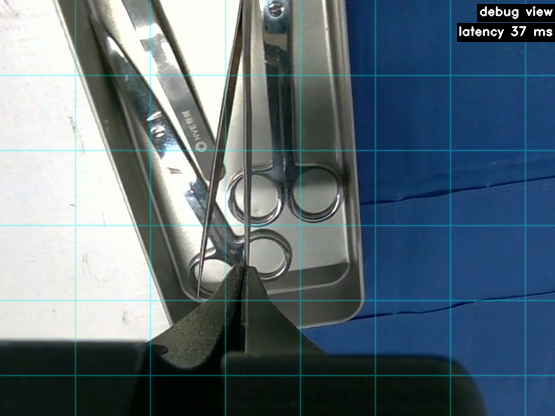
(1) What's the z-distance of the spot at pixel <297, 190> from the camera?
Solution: The spot at pixel <297, 190> sits about 18.7 centimeters away.
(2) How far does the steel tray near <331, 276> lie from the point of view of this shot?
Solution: Estimated at 20.7 centimeters.
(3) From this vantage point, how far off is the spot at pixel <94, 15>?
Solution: Depth: 15.3 centimeters.
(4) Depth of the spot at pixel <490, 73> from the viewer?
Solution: Approximately 16.8 centimeters.
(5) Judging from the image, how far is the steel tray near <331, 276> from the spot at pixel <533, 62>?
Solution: ~12.4 centimeters
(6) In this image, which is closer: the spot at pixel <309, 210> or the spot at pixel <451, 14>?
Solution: The nearer one is the spot at pixel <451, 14>.
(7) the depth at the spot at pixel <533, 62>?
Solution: Close to 16.6 centimeters.
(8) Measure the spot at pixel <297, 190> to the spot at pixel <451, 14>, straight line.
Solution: Close to 9.0 centimeters.
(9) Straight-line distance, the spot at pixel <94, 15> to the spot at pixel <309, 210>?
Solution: Close to 11.7 centimeters.
